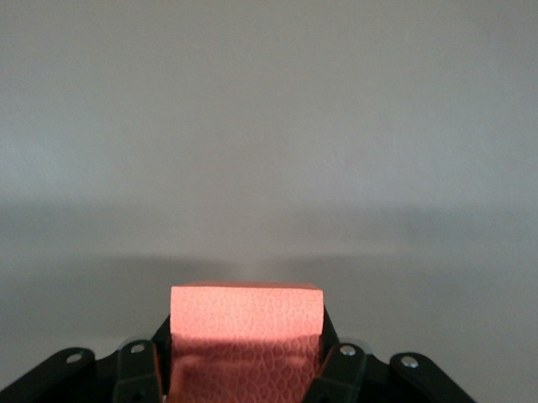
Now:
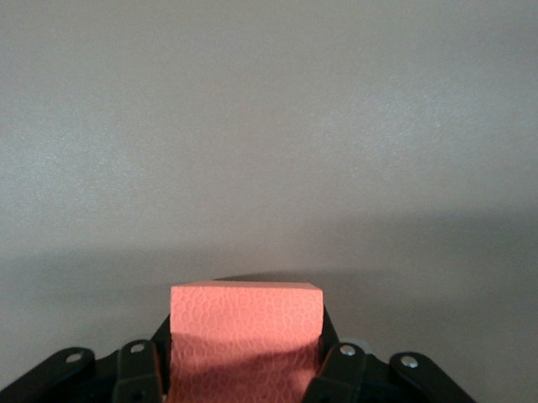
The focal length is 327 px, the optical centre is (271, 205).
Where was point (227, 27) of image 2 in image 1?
[281, 278]
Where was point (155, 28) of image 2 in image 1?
[233, 273]
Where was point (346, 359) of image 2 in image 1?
on the gripper
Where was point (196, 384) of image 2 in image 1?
moved
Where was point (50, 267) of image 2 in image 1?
out of view
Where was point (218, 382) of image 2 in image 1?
moved
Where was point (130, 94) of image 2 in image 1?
hidden
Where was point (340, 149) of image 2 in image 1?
hidden
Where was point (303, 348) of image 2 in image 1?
moved
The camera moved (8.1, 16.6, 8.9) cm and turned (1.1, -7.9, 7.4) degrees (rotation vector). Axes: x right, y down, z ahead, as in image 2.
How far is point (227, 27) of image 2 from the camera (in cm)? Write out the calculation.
Match in image 1: (281, 278)
Lens distortion: small
Corrected for the turn = (281, 278) rotated by (-1.1, 7.9, -7.4) degrees = (337, 281)
Shift in y = 281 - 27 = 254 px
Pixels from centre = 281 - 205 = 76 px
Depth = (focal length × move down - pixels from centre × move ahead) / shift = (327 × 16.6 - 76 × 8.9) / 254 = (5428.2 - 676.4) / 254 = 4751.8 / 254 = 18.7 cm
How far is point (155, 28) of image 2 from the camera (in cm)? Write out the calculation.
Match in image 1: (233, 273)
Lens distortion: small
Corrected for the turn = (233, 273) rotated by (-1.1, 7.9, -7.4) degrees = (288, 281)
Shift in y = 281 - 28 = 253 px
Pixels from centre = 281 - 205 = 76 px
Depth = (focal length × move down - pixels from centre × move ahead) / shift = (327 × 16.6 - 76 × 8.9) / 253 = (5428.2 - 676.4) / 253 = 4751.8 / 253 = 18.8 cm
